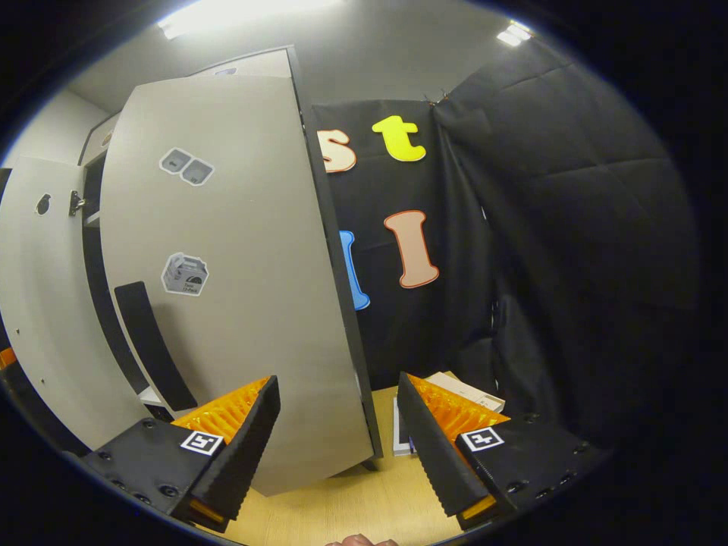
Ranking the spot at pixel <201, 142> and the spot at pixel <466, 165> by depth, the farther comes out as the spot at pixel <466, 165>.
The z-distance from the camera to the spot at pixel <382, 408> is 26.4 in.
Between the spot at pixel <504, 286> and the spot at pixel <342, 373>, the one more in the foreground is the spot at pixel <342, 373>.
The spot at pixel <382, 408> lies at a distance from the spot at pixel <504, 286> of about 27.1 in.
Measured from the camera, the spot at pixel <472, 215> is 34.7 in away.
